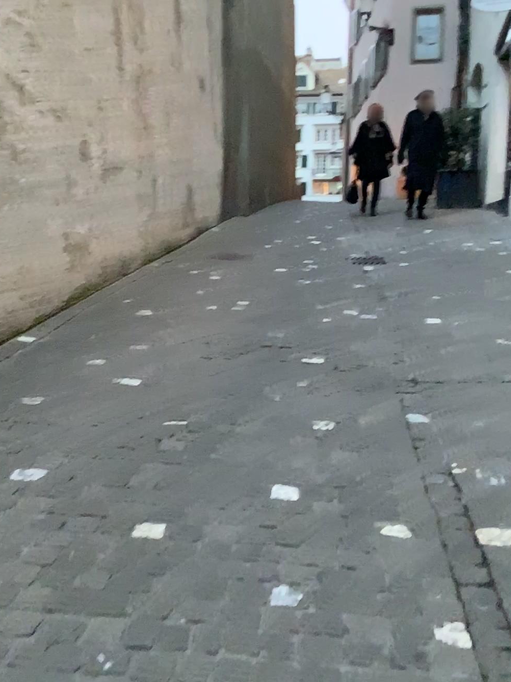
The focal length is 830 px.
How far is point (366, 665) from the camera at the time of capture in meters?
1.89

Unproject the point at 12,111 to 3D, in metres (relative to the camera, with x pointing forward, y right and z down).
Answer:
(4.32, -1.29, -1.21)

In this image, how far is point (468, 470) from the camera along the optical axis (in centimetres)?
300

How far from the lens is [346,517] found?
2.62 metres

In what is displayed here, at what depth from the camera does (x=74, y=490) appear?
2726 millimetres

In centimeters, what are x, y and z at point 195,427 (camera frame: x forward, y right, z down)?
(332, -24, 35)

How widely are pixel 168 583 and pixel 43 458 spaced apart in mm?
959

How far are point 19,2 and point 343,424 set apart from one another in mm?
2894

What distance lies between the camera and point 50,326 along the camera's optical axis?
479cm

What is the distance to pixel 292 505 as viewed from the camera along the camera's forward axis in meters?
2.68

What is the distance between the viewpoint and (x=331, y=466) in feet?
9.84

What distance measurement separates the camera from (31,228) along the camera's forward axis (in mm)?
4625

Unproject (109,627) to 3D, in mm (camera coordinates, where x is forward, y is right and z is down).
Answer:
(1990, -353, 689)

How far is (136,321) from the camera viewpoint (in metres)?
4.92
